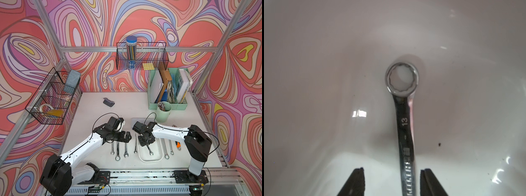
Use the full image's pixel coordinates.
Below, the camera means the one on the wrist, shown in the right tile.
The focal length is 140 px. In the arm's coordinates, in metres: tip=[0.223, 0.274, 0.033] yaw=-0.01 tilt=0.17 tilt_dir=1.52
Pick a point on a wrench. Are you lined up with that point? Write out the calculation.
Wrench: pixel (405, 124)
Spot straight below the gripper: (397, 152)
Offset right in the picture: about 0.006 m
Offset up in the picture: about 0.025 m
Picture right, in the arm's axes = (cos(yaw), sin(yaw)) = (cos(-0.01), sin(-0.01)) = (1.000, -0.010)
Picture up, in the arm's axes = (-sin(yaw), cos(yaw)) = (0.010, 1.000)
Move = offset right * picture right + offset up * picture up = 0.006 * (1.000, -0.010) + 0.025 * (0.010, 1.000) = (0.006, 0.025) m
Goal = tip + move = (0.223, 0.274) + (0.006, 0.025) = (0.229, 0.299) m
Length of the move = sqrt(0.006^2 + 0.025^2) = 0.026 m
Lined up (within 0.02 m)? 0.026 >= 0.02, so no
